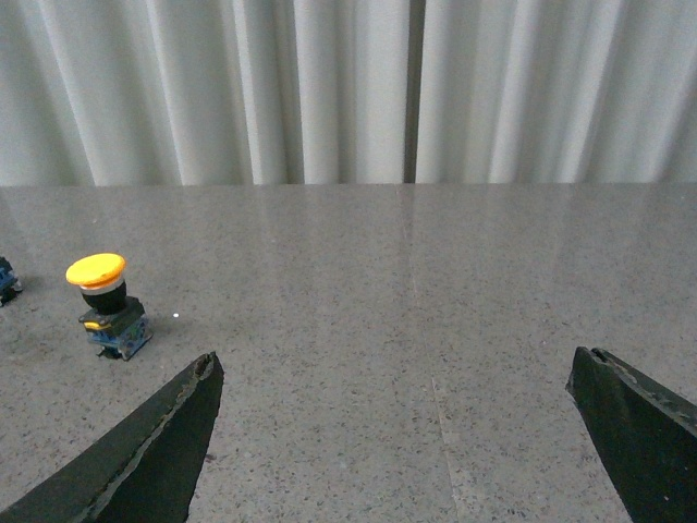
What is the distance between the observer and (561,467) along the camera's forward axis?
251mm

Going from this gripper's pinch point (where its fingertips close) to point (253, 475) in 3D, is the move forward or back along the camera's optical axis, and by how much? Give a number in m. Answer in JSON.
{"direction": "forward", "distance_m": 0.148}

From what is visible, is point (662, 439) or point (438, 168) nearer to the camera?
point (662, 439)

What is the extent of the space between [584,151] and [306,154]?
42.9cm

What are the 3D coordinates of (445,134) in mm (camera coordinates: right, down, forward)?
(148, -202, 660)

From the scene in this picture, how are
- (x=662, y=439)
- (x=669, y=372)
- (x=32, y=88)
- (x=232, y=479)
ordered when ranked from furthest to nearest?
1. (x=32, y=88)
2. (x=669, y=372)
3. (x=232, y=479)
4. (x=662, y=439)

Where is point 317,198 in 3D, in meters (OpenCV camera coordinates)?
(-0.045, -0.098, 0.628)

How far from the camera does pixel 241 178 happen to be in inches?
29.17

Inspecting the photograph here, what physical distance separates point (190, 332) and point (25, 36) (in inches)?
22.69

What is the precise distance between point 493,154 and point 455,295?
1.192 feet

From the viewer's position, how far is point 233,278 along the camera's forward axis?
17.21 inches

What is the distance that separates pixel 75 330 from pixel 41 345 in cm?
2.6

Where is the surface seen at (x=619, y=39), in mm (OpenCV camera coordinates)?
(370, -310, 587)

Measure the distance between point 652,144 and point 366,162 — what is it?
44.2cm

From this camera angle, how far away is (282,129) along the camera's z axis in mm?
679

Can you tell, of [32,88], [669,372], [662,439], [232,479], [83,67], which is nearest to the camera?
[662,439]

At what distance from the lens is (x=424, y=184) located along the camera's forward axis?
68.0cm

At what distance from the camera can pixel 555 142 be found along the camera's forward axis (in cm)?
67.6

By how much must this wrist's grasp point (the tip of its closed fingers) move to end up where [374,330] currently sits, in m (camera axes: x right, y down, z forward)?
(0.013, 0.031, 0.263)

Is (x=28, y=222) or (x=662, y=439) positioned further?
(x=28, y=222)

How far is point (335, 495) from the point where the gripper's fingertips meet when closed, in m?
0.173

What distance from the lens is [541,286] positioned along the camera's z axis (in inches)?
16.56

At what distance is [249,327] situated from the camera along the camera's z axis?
14.47 inches

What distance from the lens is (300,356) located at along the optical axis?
0.336 m

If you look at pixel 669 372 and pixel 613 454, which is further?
pixel 669 372

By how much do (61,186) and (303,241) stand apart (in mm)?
457

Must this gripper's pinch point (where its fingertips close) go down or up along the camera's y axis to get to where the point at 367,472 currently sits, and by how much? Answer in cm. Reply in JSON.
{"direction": "down", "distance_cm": 9.7}
